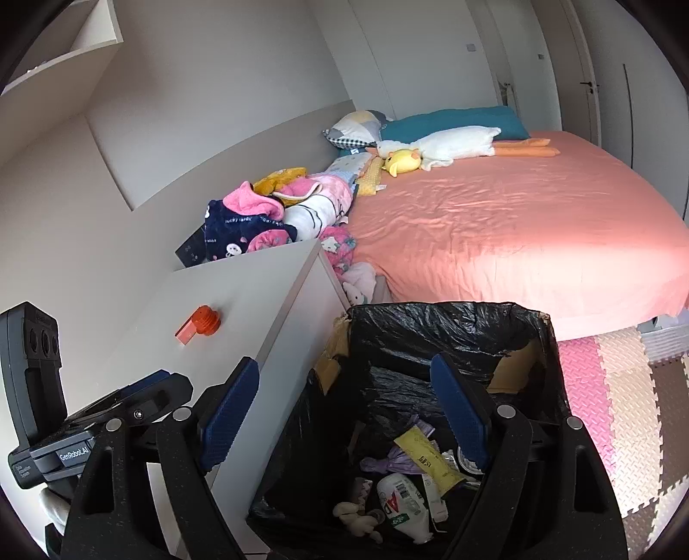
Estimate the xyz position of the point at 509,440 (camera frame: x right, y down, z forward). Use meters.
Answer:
(0.049, 0.045, 0.058)

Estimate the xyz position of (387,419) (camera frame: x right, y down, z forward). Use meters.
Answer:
(0.080, 0.241, 0.449)

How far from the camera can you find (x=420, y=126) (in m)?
1.451

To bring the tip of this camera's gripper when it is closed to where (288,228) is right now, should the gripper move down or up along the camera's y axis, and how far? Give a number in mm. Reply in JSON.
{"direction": "up", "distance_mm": 197}

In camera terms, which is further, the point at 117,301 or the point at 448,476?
the point at 117,301

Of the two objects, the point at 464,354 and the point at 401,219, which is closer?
the point at 464,354

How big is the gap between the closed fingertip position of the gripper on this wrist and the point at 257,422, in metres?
0.209

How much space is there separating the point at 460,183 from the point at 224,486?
1265 millimetres

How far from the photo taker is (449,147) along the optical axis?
1.220 meters

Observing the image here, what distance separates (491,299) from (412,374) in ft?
1.494

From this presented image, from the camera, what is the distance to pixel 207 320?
1.111ft

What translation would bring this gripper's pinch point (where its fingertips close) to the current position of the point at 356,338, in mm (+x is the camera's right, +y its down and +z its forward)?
(18, 44, 313)

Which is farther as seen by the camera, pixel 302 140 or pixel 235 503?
pixel 302 140

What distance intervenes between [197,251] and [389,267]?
0.604 metres

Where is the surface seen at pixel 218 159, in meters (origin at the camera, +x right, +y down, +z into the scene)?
(-0.458, -0.478, 0.800)

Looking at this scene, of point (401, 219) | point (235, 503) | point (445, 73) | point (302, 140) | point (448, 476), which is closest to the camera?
point (235, 503)

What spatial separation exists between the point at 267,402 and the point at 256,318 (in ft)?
0.365

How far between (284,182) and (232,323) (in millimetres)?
690

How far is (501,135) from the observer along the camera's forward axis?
119.5 cm

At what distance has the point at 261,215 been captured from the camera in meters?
0.647

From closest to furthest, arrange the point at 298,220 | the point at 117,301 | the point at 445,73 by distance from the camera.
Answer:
the point at 117,301
the point at 298,220
the point at 445,73

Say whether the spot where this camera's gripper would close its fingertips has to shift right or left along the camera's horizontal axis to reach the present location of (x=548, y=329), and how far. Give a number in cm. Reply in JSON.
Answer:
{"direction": "right", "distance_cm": 24.9}

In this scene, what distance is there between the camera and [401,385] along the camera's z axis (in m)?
0.465

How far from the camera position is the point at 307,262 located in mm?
408

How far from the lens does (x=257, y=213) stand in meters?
0.654

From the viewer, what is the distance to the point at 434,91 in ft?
6.601

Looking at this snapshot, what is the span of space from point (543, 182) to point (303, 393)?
3.931 ft
